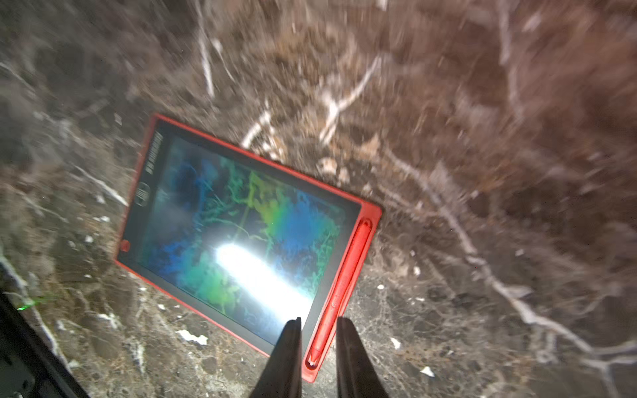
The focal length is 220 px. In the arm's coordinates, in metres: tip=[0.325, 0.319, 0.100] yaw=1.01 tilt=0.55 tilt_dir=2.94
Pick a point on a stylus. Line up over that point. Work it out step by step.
Stylus: at (344, 279)
Spot straight below the gripper: (338, 280)
Gap right in the picture ≈ 0.004 m
Gap up in the picture ≈ 0.000 m
Picture right, in the arm's axes = (cos(yaw), sin(yaw)) = (cos(1.01), sin(1.01)) = (0.532, 0.847)
Picture up, in the arm's axes = (-sin(yaw), cos(yaw)) = (-0.847, 0.532)
Move = gap right × picture right + gap up × picture up = 0.004 × (0.532, 0.847) + 0.000 × (-0.847, 0.532) = (0.002, 0.003) m
Target = tip + move = (0.325, 0.319) + (0.002, 0.003) = (0.327, 0.322) m
Length of the move = √(0.002² + 0.003²) = 0.004 m
Lined up before moving (within 0.02 m)? 0.004 < 0.02, so yes
